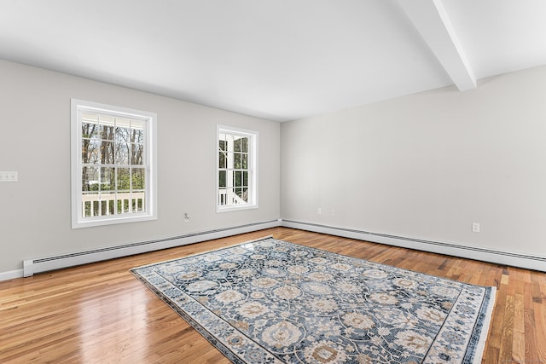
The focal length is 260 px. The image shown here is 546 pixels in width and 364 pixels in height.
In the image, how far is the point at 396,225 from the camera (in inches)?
182

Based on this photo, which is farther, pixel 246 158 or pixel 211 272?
pixel 246 158

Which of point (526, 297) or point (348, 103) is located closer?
point (526, 297)

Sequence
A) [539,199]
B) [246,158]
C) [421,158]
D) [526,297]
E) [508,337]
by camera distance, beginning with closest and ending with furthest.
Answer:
[508,337] → [526,297] → [539,199] → [421,158] → [246,158]

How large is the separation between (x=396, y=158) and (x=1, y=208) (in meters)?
5.69

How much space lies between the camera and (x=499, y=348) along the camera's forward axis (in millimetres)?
1793

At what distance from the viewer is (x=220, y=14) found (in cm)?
225

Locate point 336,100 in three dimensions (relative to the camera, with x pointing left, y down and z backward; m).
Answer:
(-1.16, -1.50, -4.75)

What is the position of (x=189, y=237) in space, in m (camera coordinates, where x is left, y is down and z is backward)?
(1.52, 1.01, -4.75)

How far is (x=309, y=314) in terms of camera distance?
223 cm

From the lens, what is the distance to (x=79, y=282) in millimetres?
2971

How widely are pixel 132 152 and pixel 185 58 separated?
78.3 inches

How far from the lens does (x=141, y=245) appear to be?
13.6ft

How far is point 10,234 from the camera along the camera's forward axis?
314cm

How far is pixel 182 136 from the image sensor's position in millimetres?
4695

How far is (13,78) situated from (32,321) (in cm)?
285

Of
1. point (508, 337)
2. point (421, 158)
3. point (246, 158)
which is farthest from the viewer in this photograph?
point (246, 158)

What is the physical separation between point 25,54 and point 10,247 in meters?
2.28

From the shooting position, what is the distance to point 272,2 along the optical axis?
2104 mm

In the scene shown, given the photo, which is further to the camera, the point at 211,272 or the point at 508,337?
the point at 211,272

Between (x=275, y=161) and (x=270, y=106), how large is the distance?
1.69m

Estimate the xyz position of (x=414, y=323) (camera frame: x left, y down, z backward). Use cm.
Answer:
(-113, 113, -208)

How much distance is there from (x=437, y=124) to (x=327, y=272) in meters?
2.99
